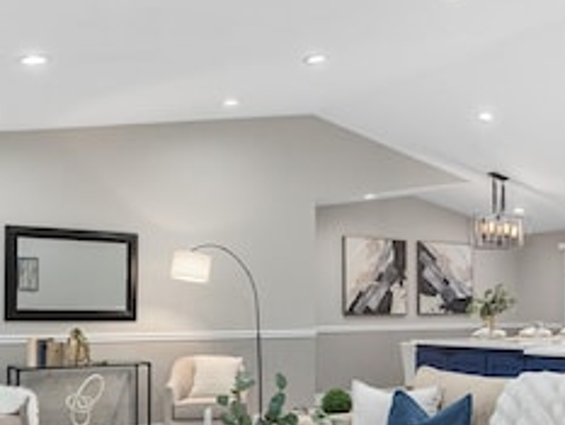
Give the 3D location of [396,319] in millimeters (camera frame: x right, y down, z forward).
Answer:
(1375, 1283, 9409)

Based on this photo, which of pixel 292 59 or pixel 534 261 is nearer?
pixel 292 59

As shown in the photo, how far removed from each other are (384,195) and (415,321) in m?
2.07

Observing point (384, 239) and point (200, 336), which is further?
point (384, 239)

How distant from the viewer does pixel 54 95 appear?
5.56 m

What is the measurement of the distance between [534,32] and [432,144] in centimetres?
263

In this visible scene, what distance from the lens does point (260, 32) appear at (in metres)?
4.66

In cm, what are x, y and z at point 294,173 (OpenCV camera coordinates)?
(14, -34, 758)

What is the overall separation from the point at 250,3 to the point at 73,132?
10.8 ft

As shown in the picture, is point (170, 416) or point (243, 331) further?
point (243, 331)

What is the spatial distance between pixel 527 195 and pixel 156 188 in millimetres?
4026

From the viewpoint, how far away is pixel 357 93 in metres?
6.58

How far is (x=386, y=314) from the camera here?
9.33 meters

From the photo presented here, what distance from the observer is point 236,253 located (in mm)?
7360

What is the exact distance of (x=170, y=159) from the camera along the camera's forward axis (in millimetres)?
7247

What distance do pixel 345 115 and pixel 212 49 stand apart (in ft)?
8.89

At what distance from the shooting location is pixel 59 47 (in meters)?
4.49

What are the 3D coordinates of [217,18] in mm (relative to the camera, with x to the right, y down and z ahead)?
(-306, -954, 4300)

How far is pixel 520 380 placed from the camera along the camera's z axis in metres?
3.12

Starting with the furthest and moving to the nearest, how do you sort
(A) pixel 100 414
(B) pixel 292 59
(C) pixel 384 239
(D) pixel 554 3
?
(C) pixel 384 239 → (A) pixel 100 414 → (B) pixel 292 59 → (D) pixel 554 3

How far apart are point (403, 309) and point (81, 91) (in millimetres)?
5148

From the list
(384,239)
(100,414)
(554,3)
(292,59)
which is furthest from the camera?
(384,239)

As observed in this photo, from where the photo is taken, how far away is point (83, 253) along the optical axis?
22.6ft
